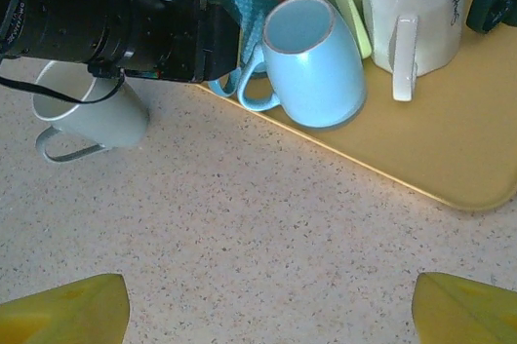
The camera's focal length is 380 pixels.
In the wrist view, how should the gripper be shifted to sit in line with the light blue mug at pixel column 308, row 55?
Answer:
Right by 1.2in, then up by 0.5in.
My fingers vs the yellow tray at pixel column 460, row 144: how far apart, left to right?
Answer:
Right by 6.3in.
The light blue mug at pixel column 308, row 55 — how far ahead of the fingertips along the approach axis?
Answer:
8.3in.
